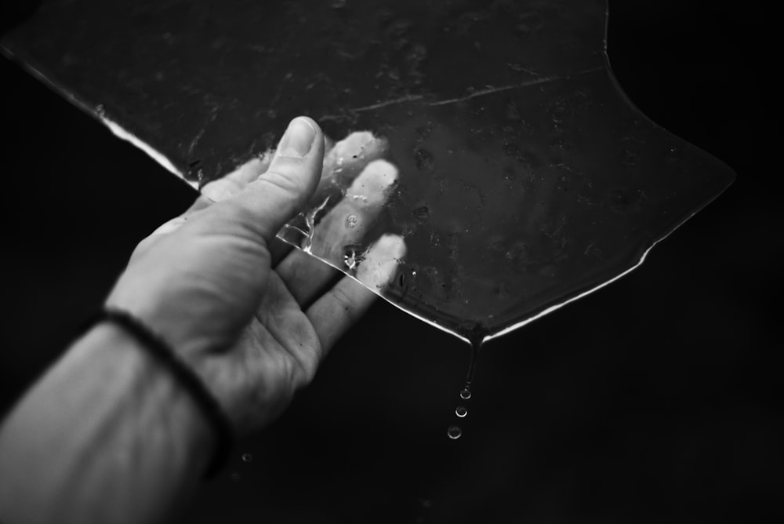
<question>Where along the depth axis is the black cord bracelet at (181, 377), counting from the camera? Tell me briefly.</question>
<answer>The black cord bracelet at (181, 377) is at a depth of 262mm.</answer>
<question>At what distance from the camera does pixel (99, 25) appear? Tell me briefly.</question>
<answer>Seen from the camera, pixel (99, 25) lies at a depth of 378mm.</answer>
<question>I need to know if pixel (135, 99) is closer than 160mm to the camera. (Y/N)</question>
<answer>N.</answer>
<question>What distance is pixel (393, 111) from the camera at? Tell me briefly.</question>
<answer>In this image, the depth of pixel (393, 111) is roughly 351mm.</answer>
<question>For this image, is pixel (472, 331) less than 600mm away from the camera? (Y/N)</question>
<answer>Y.</answer>
